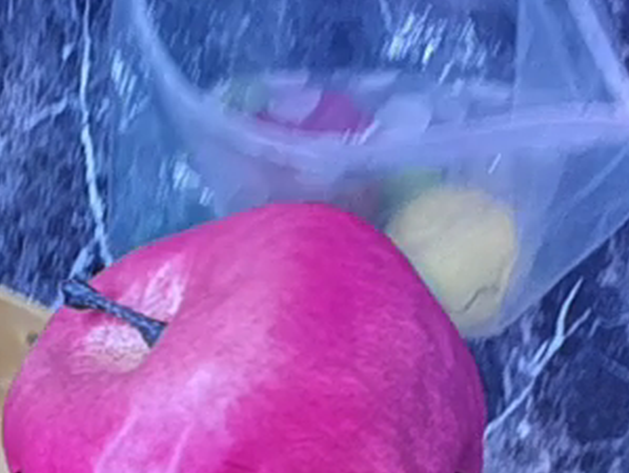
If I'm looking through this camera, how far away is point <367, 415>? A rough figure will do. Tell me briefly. Looks like 82 mm.
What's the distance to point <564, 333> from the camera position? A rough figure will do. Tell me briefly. Estimated at 464 mm.
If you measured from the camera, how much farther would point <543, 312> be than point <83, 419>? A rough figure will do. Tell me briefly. Close to 384 mm.
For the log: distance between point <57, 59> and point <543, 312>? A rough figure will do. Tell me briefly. Somewhere around 369 mm.
